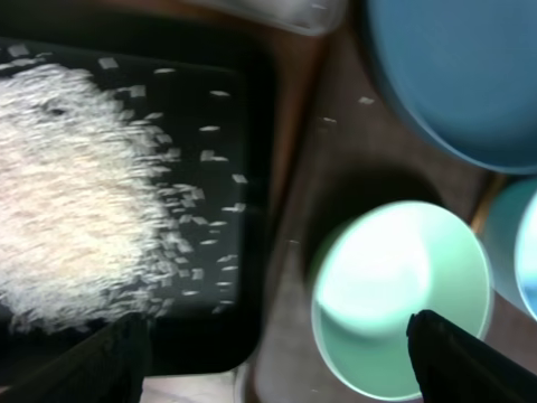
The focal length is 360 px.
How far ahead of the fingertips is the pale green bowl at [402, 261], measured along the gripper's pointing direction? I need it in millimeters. 147 millimeters.
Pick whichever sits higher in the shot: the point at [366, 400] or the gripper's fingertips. The gripper's fingertips.
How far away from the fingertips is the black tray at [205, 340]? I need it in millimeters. 149 millimeters.
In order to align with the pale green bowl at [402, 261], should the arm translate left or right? Right.
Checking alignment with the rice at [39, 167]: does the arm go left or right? Left.
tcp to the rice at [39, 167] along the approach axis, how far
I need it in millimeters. 121 millimeters.
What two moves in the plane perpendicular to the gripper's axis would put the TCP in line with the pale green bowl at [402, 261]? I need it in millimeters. 91 millimeters to the right, 82 millimeters down.
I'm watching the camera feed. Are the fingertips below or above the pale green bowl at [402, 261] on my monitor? Below.
